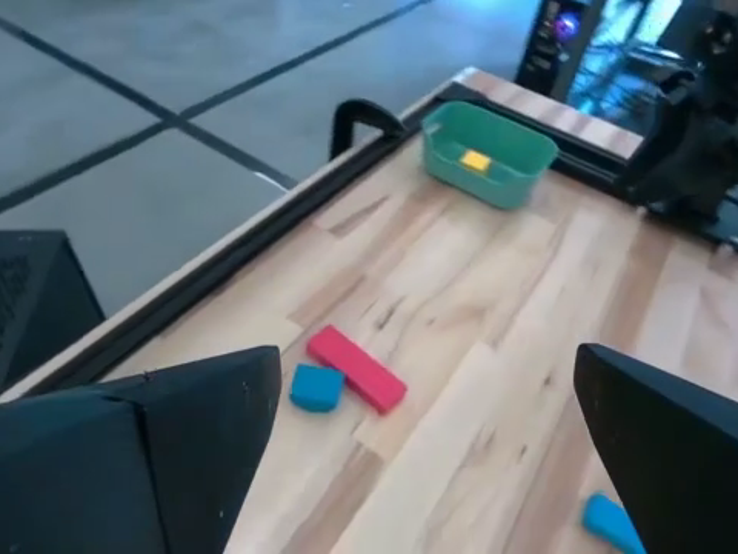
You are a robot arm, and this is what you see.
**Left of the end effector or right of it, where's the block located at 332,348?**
left

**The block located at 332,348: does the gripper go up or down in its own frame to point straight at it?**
down

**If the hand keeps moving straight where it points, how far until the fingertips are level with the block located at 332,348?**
0.288 m

